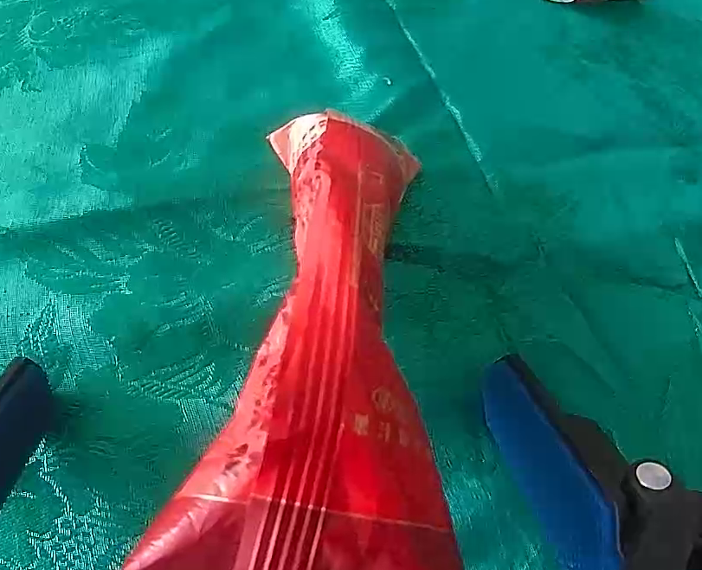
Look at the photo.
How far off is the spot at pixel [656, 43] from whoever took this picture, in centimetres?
21.5
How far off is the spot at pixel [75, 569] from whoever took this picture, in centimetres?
8.7
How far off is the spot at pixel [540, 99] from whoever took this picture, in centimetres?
17.3
